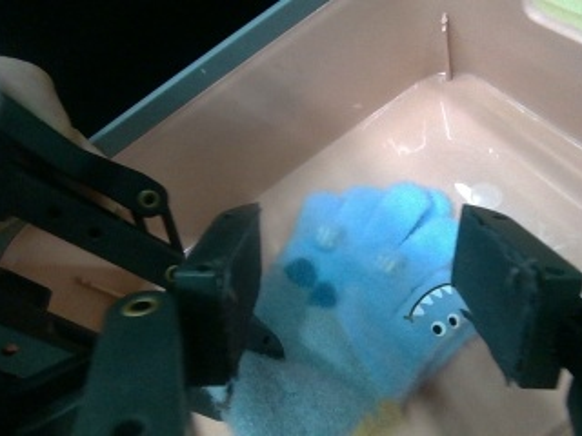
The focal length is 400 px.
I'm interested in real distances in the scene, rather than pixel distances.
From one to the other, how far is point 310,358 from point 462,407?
0.063 metres

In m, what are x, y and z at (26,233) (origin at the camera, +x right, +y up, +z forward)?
(-0.120, -0.007, 0.188)

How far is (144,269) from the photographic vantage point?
110 millimetres

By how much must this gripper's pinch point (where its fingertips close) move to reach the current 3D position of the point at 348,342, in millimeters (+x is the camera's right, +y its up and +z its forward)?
(7, -43, 52)

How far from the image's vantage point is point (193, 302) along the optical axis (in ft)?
0.237

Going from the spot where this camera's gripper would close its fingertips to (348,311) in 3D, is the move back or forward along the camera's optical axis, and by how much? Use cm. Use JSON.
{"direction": "forward", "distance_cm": 5.8}

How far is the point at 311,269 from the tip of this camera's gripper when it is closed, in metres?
0.077

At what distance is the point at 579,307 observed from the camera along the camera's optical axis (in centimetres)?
6.7

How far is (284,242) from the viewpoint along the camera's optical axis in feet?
0.702

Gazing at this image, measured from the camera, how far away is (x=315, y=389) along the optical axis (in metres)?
0.155

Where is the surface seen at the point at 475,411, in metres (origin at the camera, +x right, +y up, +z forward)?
(0.071, -0.075, 0.147)

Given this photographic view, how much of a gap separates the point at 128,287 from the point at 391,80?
0.626 ft

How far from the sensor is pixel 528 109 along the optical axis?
19.3 cm

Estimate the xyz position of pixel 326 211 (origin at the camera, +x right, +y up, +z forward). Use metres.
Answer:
(0.019, 0.003, 0.203)

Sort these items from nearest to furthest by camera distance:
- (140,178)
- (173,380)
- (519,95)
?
1. (173,380)
2. (140,178)
3. (519,95)

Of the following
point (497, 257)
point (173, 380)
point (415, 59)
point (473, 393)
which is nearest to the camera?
point (173, 380)

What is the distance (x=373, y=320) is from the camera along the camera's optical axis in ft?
0.537

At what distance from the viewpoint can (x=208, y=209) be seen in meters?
0.229

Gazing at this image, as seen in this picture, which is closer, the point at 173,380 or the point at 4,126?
the point at 173,380

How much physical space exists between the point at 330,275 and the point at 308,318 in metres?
0.022

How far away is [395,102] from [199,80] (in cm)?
11.4

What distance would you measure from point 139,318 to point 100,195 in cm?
4.8

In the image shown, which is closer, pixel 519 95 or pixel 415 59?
pixel 519 95

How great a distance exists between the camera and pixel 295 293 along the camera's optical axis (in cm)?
18.5

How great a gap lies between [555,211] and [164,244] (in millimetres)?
164

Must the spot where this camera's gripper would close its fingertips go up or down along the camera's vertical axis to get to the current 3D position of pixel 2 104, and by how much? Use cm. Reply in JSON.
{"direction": "up", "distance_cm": 3.3}

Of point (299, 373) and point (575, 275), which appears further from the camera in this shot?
point (299, 373)
